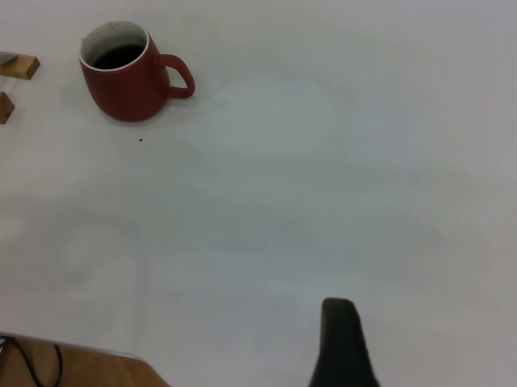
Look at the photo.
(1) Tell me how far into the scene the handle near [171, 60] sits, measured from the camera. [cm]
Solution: About 56.5 centimeters from the camera.
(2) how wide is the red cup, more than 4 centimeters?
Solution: yes
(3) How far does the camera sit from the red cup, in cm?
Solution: Approximately 55.7 centimeters.
